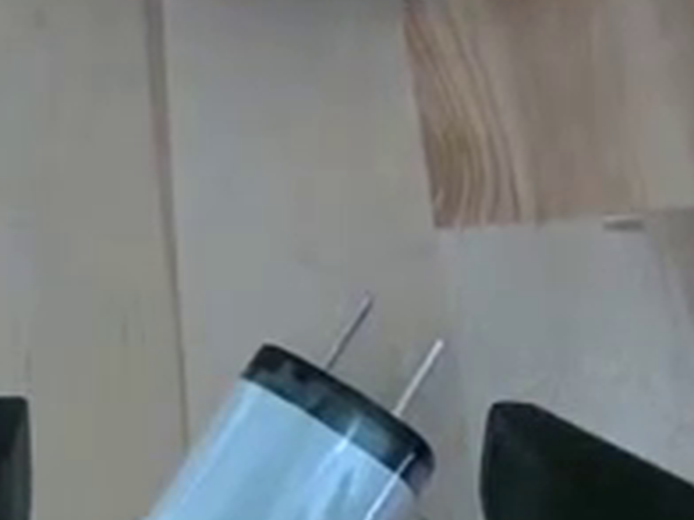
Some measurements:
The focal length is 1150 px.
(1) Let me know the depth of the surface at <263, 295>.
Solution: 19.1 centimetres
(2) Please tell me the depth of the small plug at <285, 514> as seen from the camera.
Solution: 14.9 centimetres
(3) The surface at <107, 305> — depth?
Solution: 18.9 centimetres
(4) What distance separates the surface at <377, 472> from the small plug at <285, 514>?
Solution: 1.3 centimetres
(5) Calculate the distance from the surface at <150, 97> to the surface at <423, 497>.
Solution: 8.4 centimetres
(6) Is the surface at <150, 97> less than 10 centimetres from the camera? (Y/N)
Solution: N
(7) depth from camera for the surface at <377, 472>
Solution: 15.2 centimetres
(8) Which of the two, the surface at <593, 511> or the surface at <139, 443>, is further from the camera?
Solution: the surface at <139, 443>
